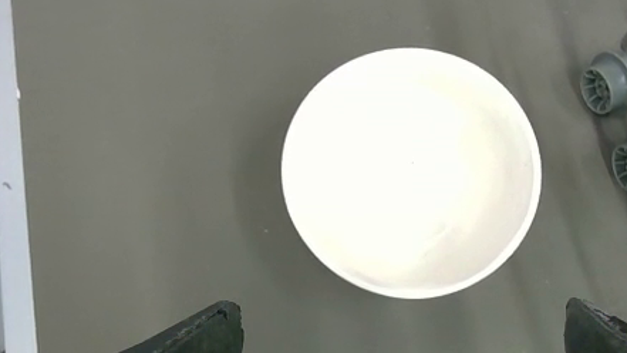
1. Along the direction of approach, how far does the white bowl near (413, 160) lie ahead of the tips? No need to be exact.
Still 14 centimetres.
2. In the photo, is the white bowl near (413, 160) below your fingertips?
No.
